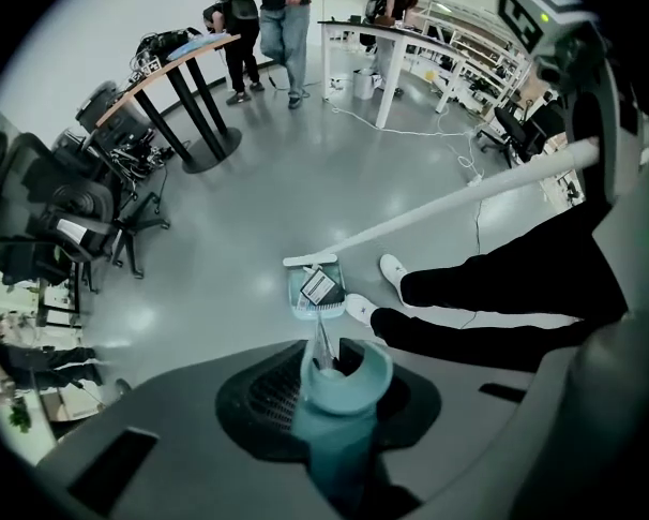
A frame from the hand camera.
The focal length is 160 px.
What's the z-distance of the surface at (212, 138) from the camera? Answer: roughly 844 millimetres
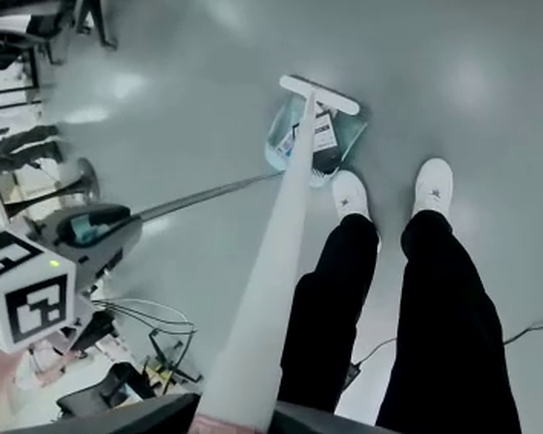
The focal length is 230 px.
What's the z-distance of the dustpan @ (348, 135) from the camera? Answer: roughly 746 millimetres
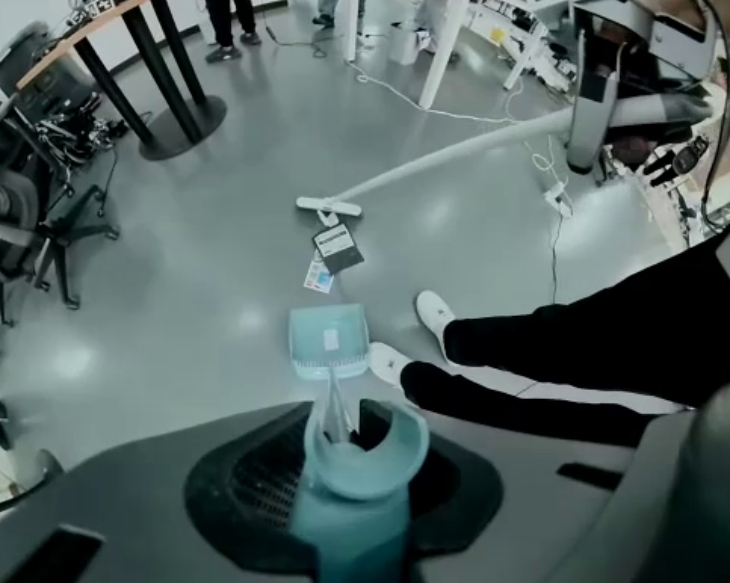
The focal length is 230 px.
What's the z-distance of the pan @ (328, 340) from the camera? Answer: roughly 755 millimetres
